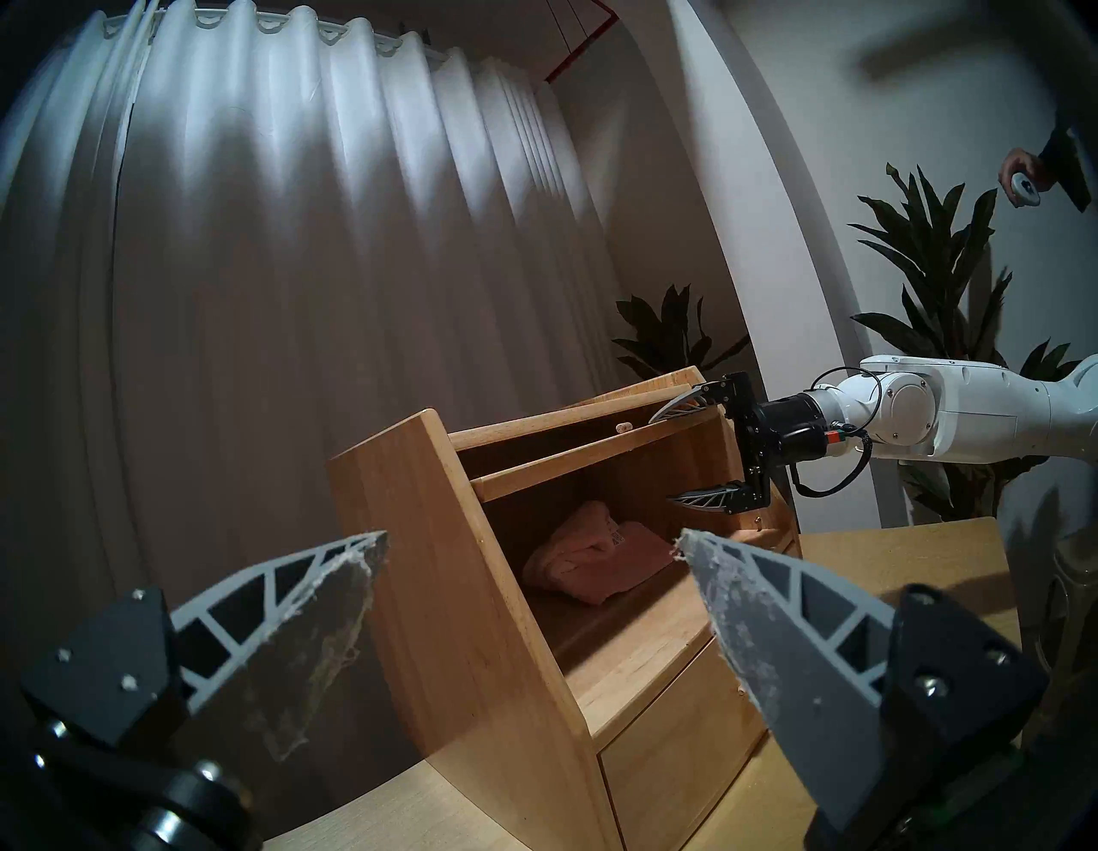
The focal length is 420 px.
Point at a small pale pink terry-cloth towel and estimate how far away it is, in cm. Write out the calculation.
Location: (592, 559)
Opposite edges: (560, 526), (624, 590)
Size in the image = √((624 - 560)² + (590 - 526)²) = 91 px
Physical size ≈ 10.0 cm
Depth = focal length · physical size / size in the image = 420 · 10.0 / 91 = 46.2 cm
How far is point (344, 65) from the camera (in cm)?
128.9
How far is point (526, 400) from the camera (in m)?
1.53
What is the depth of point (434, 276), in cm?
141.5
